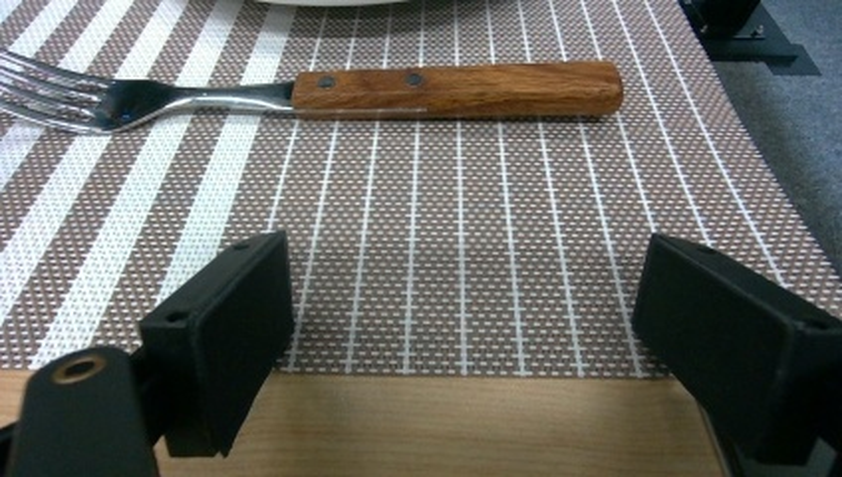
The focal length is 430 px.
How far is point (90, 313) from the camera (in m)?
0.103
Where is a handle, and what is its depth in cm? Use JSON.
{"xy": [574, 88], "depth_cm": 12.4}
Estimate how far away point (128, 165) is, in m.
0.128
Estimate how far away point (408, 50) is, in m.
0.156
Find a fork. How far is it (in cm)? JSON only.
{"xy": [66, 100], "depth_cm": 13.9}
